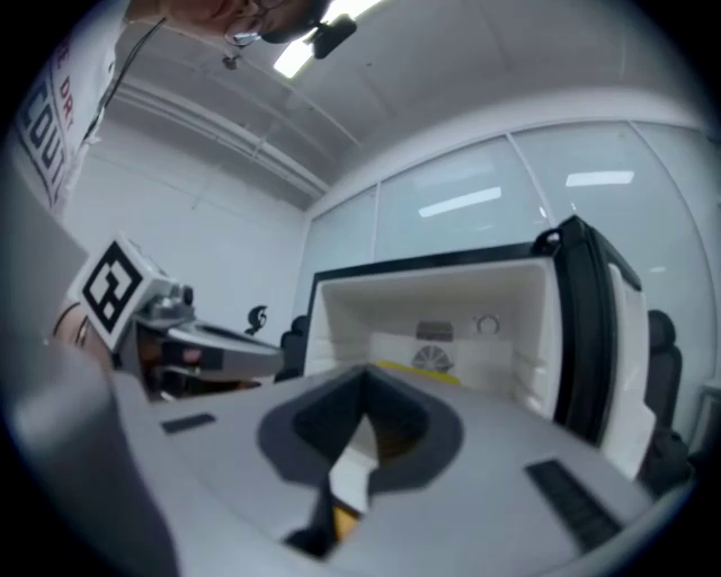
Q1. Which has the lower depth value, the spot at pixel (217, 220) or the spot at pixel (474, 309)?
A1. the spot at pixel (474, 309)

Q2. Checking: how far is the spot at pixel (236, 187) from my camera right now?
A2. 5.0ft

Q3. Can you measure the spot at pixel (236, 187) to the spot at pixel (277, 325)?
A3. 5.4ft

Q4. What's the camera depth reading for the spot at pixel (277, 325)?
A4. 5.4ft

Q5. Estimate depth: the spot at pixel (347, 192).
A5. 5.5ft

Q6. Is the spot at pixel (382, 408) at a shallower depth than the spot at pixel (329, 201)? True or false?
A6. true

